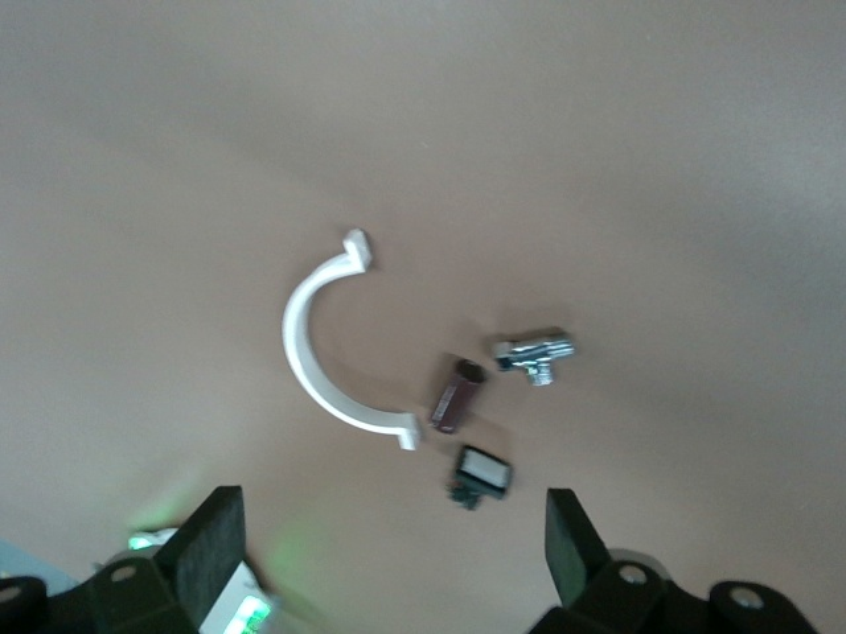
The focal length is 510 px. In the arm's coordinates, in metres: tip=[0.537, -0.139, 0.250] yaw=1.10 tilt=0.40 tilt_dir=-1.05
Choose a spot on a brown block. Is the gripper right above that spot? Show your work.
Brown block: pixel (456, 394)
Spot straight below the gripper: (487, 269)
Gap right in the picture: about -0.020 m
Gap up in the picture: about -0.103 m
Picture right, in the arm's axes = (cos(yaw), sin(yaw)) = (cos(1.10), sin(1.10)) = (0.454, 0.891)
Picture up, in the arm's axes = (-sin(yaw), cos(yaw)) = (-0.891, 0.454)
Move = gap right * picture right + gap up * picture up = -0.020 * (0.454, 0.891) + (-0.103) * (-0.891, 0.454) = (0.083, -0.065) m
Goal = tip + move = (0.537, -0.139) + (0.083, -0.065) = (0.620, -0.204) m
Distance to move = sqrt(0.083^2 + (-0.065)^2) = 0.105 m
Lined up (within 0.02 m)? 0.105 >= 0.02, so no
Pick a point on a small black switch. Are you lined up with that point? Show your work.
Small black switch: pixel (483, 473)
Spot straight below the gripper: (487, 269)
Gap right in the picture: about 0.003 m
Gap up in the picture: about -0.184 m
Picture right, in the arm's axes = (cos(yaw), sin(yaw)) = (cos(1.10), sin(1.10)) = (0.454, 0.891)
Picture up, in the arm's axes = (-sin(yaw), cos(yaw)) = (-0.891, 0.454)
Move = gap right * picture right + gap up * picture up = 0.003 * (0.454, 0.891) + (-0.184) * (-0.891, 0.454) = (0.165, -0.081) m
Goal = tip + move = (0.537, -0.139) + (0.165, -0.081) = (0.702, -0.220) m
Distance to move = sqrt(0.165^2 + (-0.081)^2) = 0.184 m
Lined up (within 0.02 m)? 0.184 >= 0.02, so no
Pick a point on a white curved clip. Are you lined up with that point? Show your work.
White curved clip: pixel (298, 341)
Spot straight below the gripper: (487, 269)
Gap right in the picture: about -0.163 m
Gap up in the picture: about -0.070 m
Picture right, in the arm's axes = (cos(yaw), sin(yaw)) = (cos(1.10), sin(1.10)) = (0.454, 0.891)
Picture up, in the arm's axes = (-sin(yaw), cos(yaw)) = (-0.891, 0.454)
Move = gap right * picture right + gap up * picture up = -0.163 * (0.454, 0.891) + (-0.070) * (-0.891, 0.454) = (-0.012, -0.177) m
Goal = tip + move = (0.537, -0.139) + (-0.012, -0.177) = (0.525, -0.316) m
Distance to move = sqrt((-0.012)^2 + (-0.177)^2) = 0.177 m
Lined up (within 0.02 m)? 0.177 >= 0.02, so no
